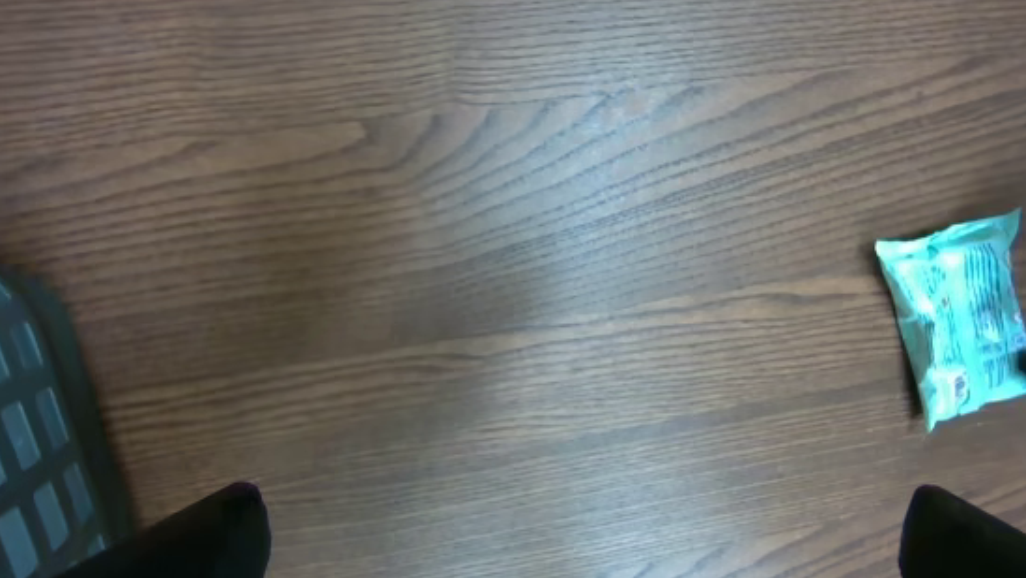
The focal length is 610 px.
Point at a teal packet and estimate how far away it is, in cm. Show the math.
Position in the image: (944, 270)
Edge pixels: (947, 229), (986, 403)
Apparent span = sqrt((986 - 947)**2 + (403 - 229)**2) = 178 px
True span ~ 11.7 cm
Depth = focal length * true span / apparent span = 610 * 11.7 / 178 = 40.1 cm
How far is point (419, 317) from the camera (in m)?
0.338
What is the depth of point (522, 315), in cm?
34.7
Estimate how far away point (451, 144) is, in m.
0.327
